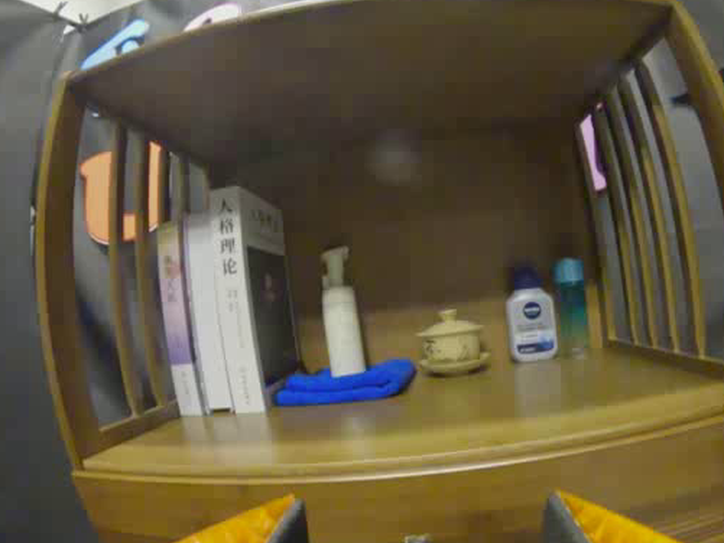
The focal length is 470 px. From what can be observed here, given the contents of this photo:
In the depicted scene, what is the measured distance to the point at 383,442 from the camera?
32.7cm

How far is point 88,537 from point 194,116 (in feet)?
3.91

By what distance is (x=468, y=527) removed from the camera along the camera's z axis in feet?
0.83

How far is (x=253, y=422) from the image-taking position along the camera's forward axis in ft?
1.46

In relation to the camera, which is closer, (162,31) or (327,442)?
(327,442)

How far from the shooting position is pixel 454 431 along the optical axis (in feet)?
1.10

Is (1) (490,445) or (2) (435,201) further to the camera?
(2) (435,201)

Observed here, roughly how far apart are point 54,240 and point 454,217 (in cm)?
52.4

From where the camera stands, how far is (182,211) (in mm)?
552

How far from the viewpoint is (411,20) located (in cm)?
37.0

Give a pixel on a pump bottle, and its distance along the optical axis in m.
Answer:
(341, 314), 0.619 m

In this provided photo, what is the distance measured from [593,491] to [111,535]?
38.4cm

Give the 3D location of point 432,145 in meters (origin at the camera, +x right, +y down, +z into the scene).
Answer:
(0.102, -0.224, 0.685)

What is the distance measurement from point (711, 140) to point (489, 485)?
36.4cm

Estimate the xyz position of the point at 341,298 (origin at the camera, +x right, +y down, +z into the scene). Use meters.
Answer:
(-0.027, 0.040, 0.623)

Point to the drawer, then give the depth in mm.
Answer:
(437, 516), 257 mm

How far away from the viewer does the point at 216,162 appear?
655mm

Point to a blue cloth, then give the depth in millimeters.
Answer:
(347, 383), 518 millimeters

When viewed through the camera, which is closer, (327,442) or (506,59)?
(327,442)

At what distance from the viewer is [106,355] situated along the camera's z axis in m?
1.12

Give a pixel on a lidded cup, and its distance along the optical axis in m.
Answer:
(453, 342), 0.577 m
